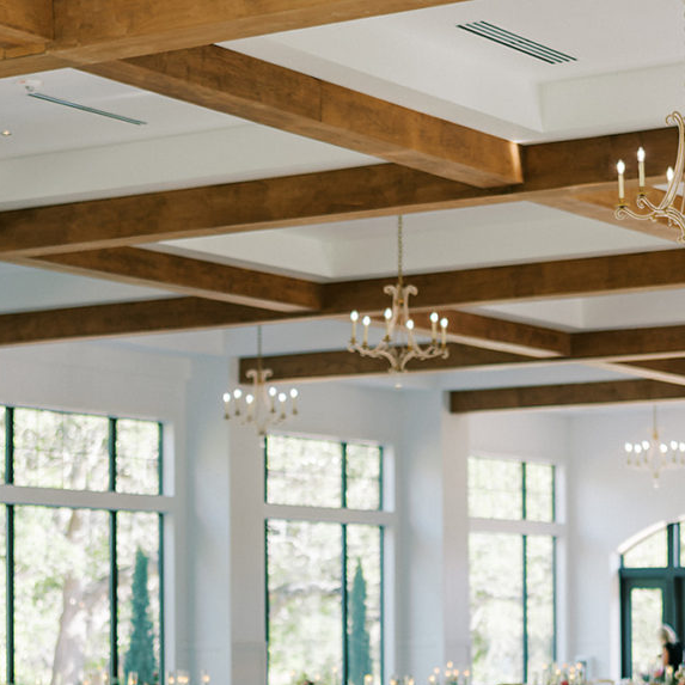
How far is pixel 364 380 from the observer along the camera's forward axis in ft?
65.4

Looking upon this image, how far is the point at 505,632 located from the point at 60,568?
7964 mm

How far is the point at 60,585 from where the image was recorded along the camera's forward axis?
680 inches

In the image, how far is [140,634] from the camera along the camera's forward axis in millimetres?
17860

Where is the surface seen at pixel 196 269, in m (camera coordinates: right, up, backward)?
(-1.06, 0.53, -12.74)

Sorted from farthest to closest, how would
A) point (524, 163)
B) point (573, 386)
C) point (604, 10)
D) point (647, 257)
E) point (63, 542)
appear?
point (573, 386), point (63, 542), point (647, 257), point (524, 163), point (604, 10)

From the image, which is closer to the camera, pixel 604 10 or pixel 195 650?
pixel 604 10

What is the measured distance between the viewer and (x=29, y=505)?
16.9 m

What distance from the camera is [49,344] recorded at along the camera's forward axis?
1666 cm

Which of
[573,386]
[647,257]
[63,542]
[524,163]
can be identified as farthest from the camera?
[573,386]

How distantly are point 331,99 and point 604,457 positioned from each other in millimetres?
17005

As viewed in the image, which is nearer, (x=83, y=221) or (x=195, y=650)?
(x=83, y=221)

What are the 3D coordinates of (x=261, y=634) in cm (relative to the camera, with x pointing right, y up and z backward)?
(-85, -306, -1829)

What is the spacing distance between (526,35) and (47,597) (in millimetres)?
10374

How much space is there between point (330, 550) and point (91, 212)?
33.7 ft

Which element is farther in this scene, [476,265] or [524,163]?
[476,265]

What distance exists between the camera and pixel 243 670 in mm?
18026

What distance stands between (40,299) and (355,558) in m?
7.25

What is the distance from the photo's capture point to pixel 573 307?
16.1 m

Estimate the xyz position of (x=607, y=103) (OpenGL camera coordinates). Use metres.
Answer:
(1.34, 1.20, -8.94)

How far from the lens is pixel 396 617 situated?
69.0 ft

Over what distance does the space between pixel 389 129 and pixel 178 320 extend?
6.56 meters

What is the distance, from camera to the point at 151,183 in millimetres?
10245
